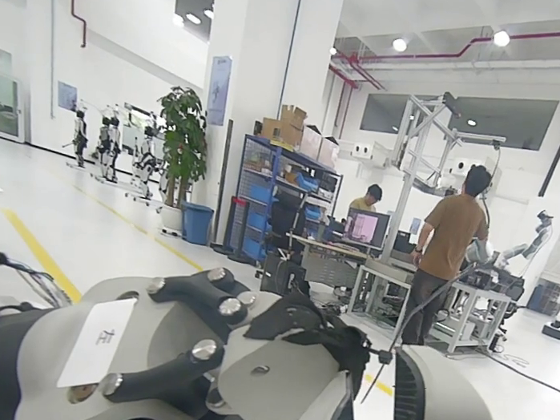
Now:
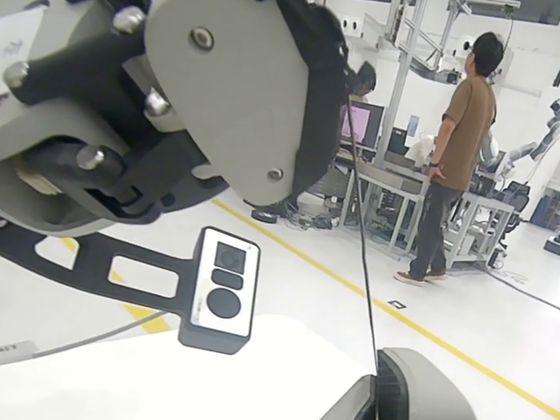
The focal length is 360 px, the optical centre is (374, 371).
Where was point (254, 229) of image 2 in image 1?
hidden
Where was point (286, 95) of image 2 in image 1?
[317, 390]
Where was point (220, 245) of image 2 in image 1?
out of view
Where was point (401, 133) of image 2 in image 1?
[405, 235]
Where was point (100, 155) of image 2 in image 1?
out of view
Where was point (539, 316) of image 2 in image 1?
[543, 399]
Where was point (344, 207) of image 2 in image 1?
[353, 296]
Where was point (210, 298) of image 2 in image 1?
out of view
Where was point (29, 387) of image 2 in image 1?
out of view
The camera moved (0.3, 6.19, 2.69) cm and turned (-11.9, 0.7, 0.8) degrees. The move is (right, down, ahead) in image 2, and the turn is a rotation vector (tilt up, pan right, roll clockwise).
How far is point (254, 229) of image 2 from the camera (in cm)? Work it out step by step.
Match in image 1: hidden, so can't triangulate
Estimated depth ≈ 317.8 cm
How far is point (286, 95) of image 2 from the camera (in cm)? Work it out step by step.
Match in image 1: (317, 390)
Lens distortion: small
With the camera's turn undone = (317, 390) rotated by (11.9, -0.7, -0.8) degrees = (312, 316)
Parallax in y = 316 - 95 = 221 px
Pixels from centre = 316 - 371 = -55 px
Depth = (focal length × move down - pixels from centre × move ahead) / parallax = (360 × 6.19 - (-55) × 2.69) / 221 = (2228.4 - (-147.95)) / 221 = 2376.35 / 221 = 10.8 cm
